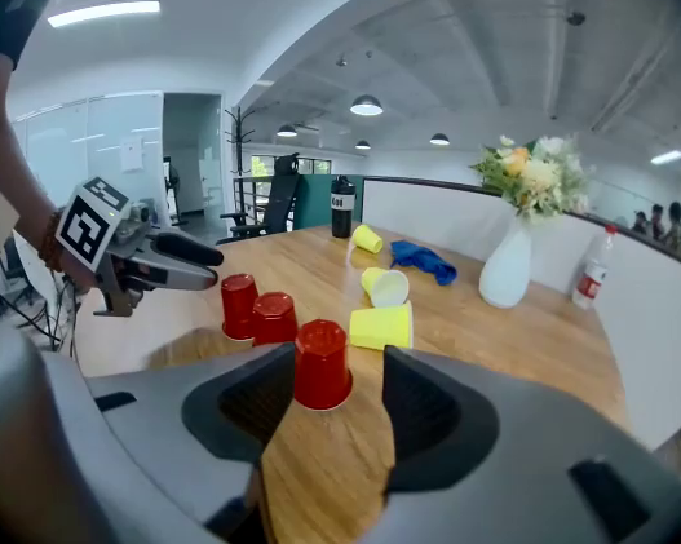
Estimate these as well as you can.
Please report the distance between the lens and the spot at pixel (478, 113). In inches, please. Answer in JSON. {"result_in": 131}
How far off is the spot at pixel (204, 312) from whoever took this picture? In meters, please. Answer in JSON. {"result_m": 0.30}
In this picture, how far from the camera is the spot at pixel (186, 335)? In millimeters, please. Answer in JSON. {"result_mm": 246}
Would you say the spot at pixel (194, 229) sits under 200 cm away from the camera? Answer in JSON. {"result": false}
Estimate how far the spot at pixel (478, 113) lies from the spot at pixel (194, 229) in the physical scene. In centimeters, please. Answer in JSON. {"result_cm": 723}
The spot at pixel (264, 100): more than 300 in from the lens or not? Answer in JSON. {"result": false}
